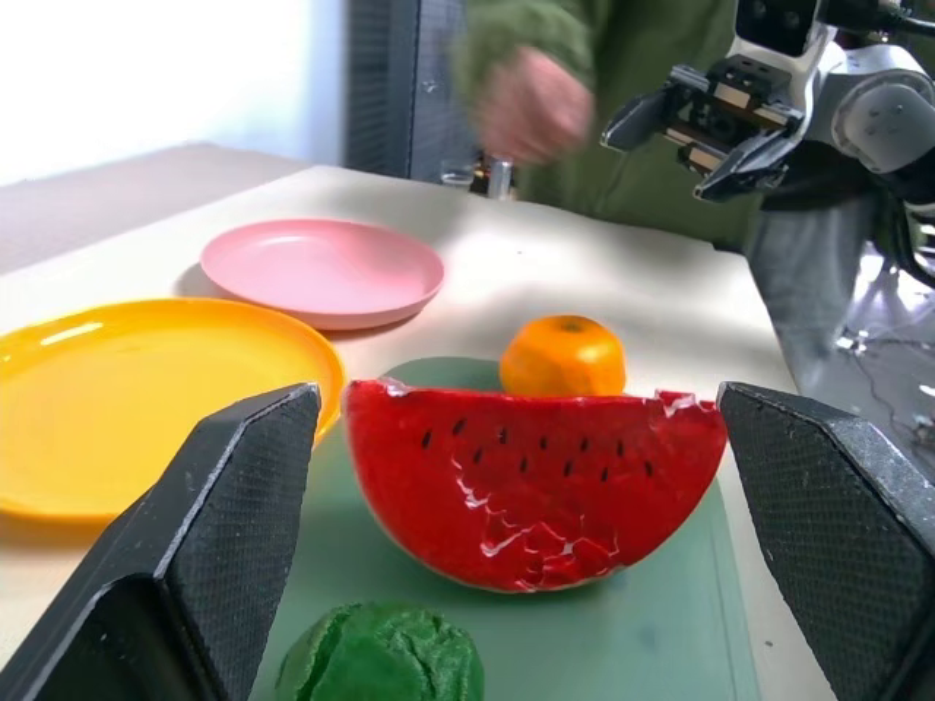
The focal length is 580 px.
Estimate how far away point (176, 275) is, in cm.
47.1
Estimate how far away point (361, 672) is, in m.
0.15
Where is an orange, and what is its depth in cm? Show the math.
Position in the image: (560, 357)
Edges: (503, 356), (624, 356)
Apparent size = 624 - 503 = 121 px
Physical size ≈ 7.0 cm
Depth = focal length × physical size / apparent size = 580 × 7.0 / 121 = 33.6 cm
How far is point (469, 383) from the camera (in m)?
0.38
